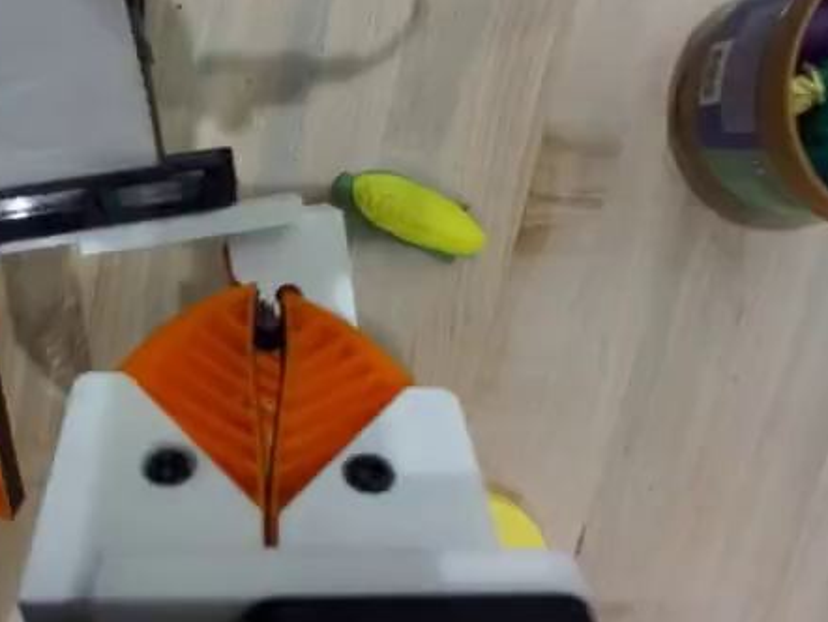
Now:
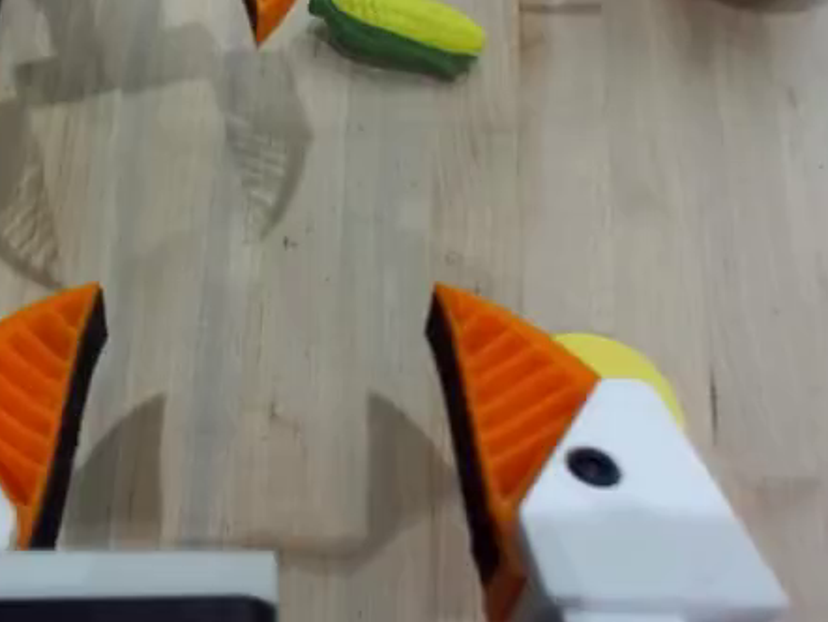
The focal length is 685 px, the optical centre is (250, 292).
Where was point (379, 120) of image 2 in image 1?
[377, 290]
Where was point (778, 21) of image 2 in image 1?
[758, 237]
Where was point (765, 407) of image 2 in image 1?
[613, 556]
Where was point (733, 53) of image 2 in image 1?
[706, 262]
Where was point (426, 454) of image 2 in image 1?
hidden
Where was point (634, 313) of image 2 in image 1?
[541, 478]
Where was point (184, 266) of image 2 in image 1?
hidden
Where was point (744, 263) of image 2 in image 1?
[641, 449]
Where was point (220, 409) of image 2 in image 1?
hidden
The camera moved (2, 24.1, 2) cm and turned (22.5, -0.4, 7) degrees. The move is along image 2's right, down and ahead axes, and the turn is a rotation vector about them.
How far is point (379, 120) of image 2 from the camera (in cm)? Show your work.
In image 1: (377, 290)
Lens distortion: small
Without the rotation = (377, 290) rotated by (-22.5, 0.4, -7) degrees = (408, 555)
Parallax in y = 555 − 120 = 435 px
Pixels from centre = 555 − 292 = 263 px
Depth = (focal length × move down − pixels from centre × move ahead) ÷ parallax = (685 × 24.1 − 263 × 2) ÷ 435 = (16508.5 − 526) ÷ 435 = 15982.5 ÷ 435 = 36.7 cm
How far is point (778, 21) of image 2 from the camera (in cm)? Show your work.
In image 1: (758, 237)
Lens distortion: small
Without the rotation = (758, 237) rotated by (-22.5, 0.4, -7) degrees = (786, 447)
Parallax in y = 447 − 21 = 426 px
Pixels from centre = 447 − 292 = 155 px
Depth = (focal length × move down − pixels from centre × move ahead) ÷ parallax = (685 × 24.1 − 155 × 2) ÷ 426 = (16508.5 − 310) ÷ 426 = 16198.5 ÷ 426 = 38.0 cm
